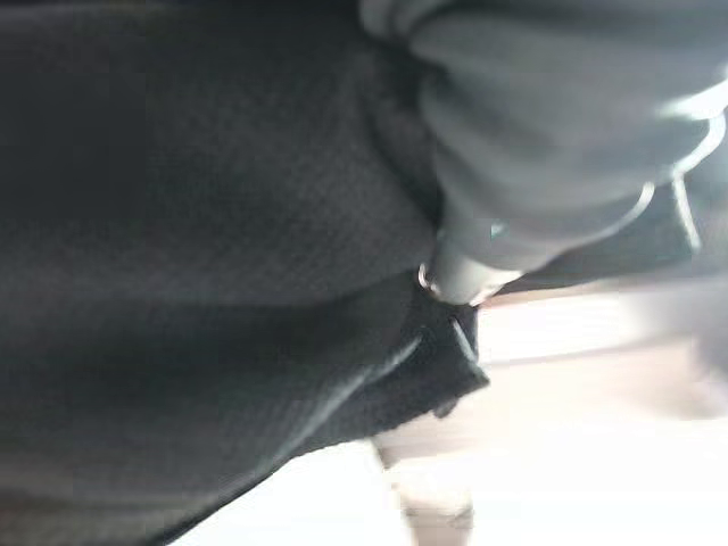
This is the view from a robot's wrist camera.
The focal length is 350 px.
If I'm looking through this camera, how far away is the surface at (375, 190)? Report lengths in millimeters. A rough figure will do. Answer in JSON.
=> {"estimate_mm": 77}
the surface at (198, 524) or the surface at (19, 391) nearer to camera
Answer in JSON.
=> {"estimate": "surface at (19, 391)"}
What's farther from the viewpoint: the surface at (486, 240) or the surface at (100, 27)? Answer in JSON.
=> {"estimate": "surface at (486, 240)"}
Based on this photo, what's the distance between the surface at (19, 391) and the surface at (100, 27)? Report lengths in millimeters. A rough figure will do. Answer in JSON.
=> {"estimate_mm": 74}
